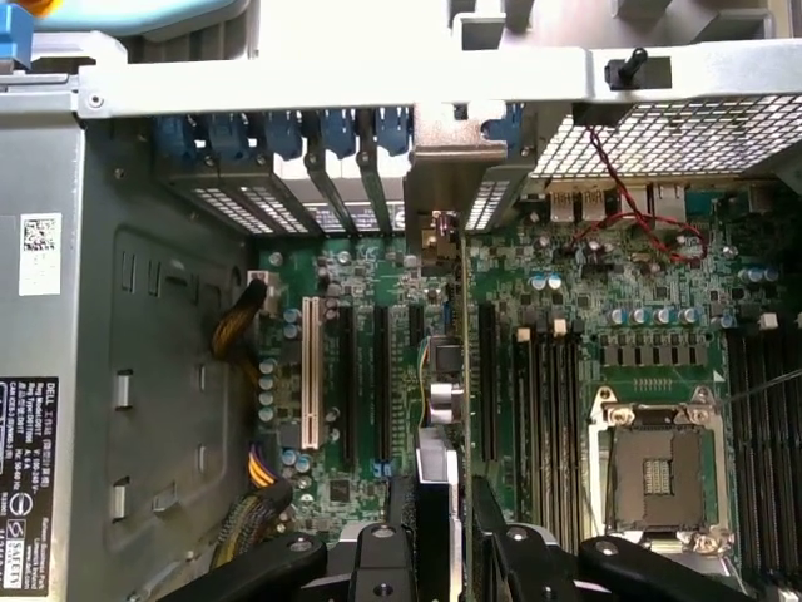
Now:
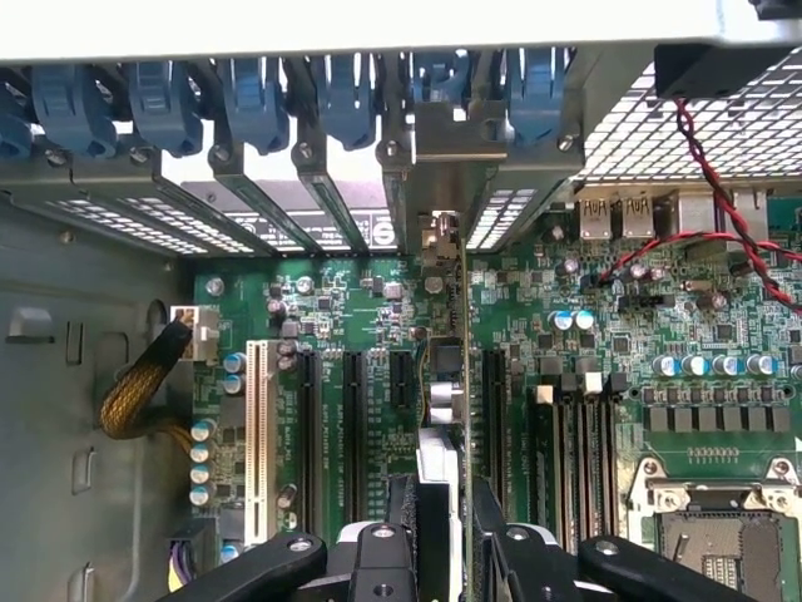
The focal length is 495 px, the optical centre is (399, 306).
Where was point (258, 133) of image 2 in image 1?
[339, 145]
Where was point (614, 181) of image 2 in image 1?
[572, 178]
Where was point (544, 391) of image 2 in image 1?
[523, 333]
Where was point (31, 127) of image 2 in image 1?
[197, 143]
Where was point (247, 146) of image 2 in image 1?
[329, 153]
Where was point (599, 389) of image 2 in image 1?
[564, 331]
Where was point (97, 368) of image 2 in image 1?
[203, 309]
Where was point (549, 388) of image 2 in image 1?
[527, 330]
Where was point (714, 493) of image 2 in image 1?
[653, 411]
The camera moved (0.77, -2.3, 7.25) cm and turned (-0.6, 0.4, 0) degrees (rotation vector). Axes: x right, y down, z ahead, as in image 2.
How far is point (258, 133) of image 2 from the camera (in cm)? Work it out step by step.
Same point in image 1: (339, 145)
Lens distortion: small
With the camera's turn undone = (339, 145) rotated by (0.6, -0.4, 0) degrees = (335, 139)
Shift in x = 335 - 258 = 77 px
Pixels from centre = 335 - 399 = -64 px
Depth = (focal length * move right - pixels from centre * move ahead) / shift = (495 * 0.77 - (-64) * 7.25) / 77 = (381.15 - (-464)) / 77 = 845.15 / 77 = 11.0 cm
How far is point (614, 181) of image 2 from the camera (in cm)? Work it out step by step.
Same point in image 1: (572, 178)
Lens distortion: small
With the camera's turn undone = (572, 178) rotated by (0.6, -0.4, 0) degrees = (569, 173)
Shift in x = 569 - 614 = -45 px
Pixels from centre = 569 - 399 = 170 px
Depth = (focal length * move right - pixels from centre * move ahead) / shift = (495 * 0.77 - 170 * 7.25) / (-45) = (381.15 - 1232.5) / (-45) = -851.35 / (-45) = 18.9 cm
